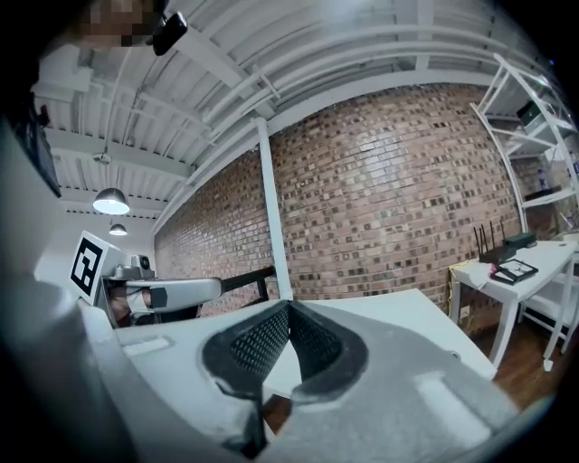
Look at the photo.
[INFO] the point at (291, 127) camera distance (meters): 1.24
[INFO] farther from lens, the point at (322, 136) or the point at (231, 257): point at (231, 257)
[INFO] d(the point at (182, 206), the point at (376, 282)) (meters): 3.35
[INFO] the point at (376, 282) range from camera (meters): 0.85
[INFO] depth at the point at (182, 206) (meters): 2.38
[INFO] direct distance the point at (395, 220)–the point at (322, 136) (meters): 0.95
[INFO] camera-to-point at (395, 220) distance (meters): 0.81
